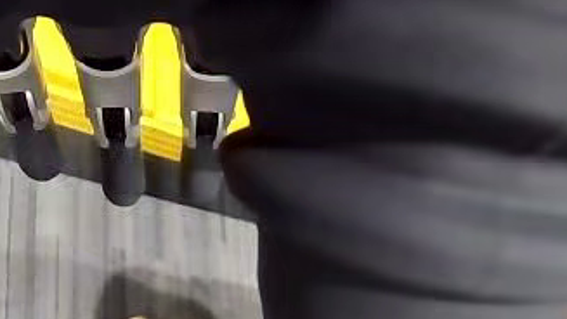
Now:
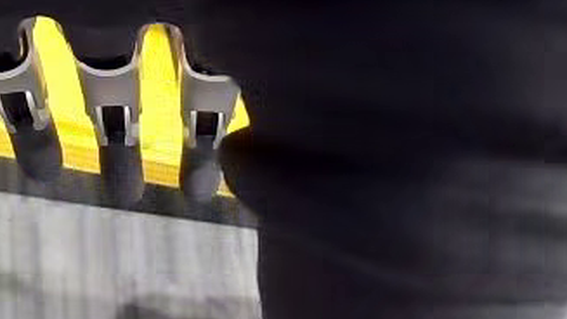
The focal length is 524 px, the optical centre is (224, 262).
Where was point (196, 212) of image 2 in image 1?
[185, 196]
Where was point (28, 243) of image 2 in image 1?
[25, 208]
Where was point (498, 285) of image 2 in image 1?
on the gripper
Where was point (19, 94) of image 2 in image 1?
on the gripper
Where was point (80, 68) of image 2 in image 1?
on the gripper
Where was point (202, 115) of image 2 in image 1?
on the gripper
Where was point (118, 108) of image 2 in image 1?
on the gripper
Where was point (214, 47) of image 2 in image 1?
on the gripper
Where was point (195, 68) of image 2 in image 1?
on the gripper
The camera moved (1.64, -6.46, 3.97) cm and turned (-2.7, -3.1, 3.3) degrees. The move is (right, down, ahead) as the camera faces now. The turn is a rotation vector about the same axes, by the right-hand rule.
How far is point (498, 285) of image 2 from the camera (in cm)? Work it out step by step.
Same point in image 1: it moves with the camera, so can't triangulate
Estimated depth: about 6.3 cm
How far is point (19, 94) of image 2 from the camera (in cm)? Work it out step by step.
Same point in image 1: it moves with the camera, so can't triangulate
Estimated depth: about 14.2 cm
